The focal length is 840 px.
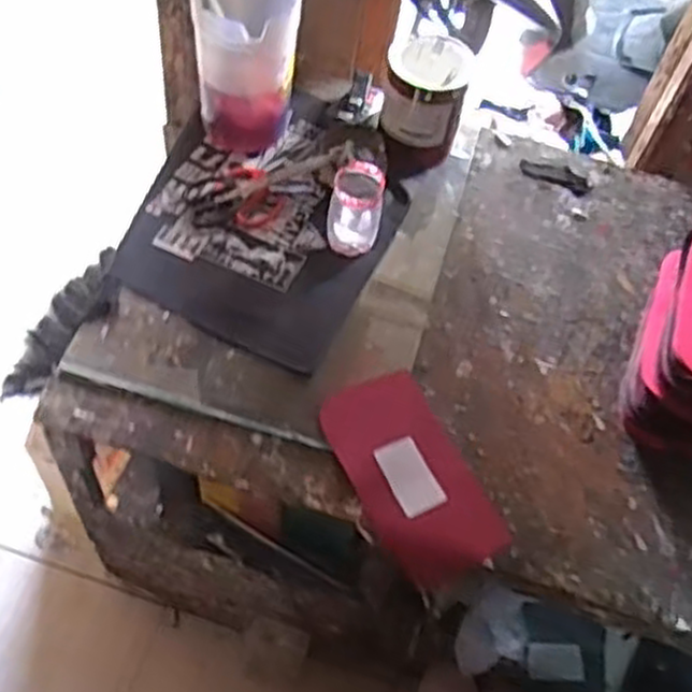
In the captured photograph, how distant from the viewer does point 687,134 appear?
1163 mm

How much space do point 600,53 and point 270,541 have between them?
1502 millimetres

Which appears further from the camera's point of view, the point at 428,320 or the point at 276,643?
the point at 276,643

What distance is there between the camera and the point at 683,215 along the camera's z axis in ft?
3.794

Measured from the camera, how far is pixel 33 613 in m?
1.386

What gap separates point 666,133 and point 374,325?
528 millimetres

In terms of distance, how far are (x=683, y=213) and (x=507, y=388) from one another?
39.7cm

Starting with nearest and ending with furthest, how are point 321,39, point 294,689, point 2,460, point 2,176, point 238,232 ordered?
point 238,232 → point 321,39 → point 294,689 → point 2,460 → point 2,176

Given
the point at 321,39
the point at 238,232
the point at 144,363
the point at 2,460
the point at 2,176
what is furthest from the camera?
the point at 2,176

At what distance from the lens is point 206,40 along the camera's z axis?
986 millimetres

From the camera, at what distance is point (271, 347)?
980 mm

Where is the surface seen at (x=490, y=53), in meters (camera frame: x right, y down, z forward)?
(0.346, -0.702, 2.026)

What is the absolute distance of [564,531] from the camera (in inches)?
35.20

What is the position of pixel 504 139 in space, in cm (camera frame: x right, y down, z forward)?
(22.6, -29.6, 120.8)

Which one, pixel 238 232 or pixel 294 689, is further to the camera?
pixel 294 689

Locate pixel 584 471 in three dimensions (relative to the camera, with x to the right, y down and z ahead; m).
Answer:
(0.263, 0.139, 0.935)

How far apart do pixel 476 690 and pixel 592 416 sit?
1.569ft

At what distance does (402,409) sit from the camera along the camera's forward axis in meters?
0.947

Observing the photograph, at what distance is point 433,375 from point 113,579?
753 mm

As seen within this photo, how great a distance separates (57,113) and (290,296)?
4.767 feet

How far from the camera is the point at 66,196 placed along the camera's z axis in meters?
2.034

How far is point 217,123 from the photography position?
43.41 inches
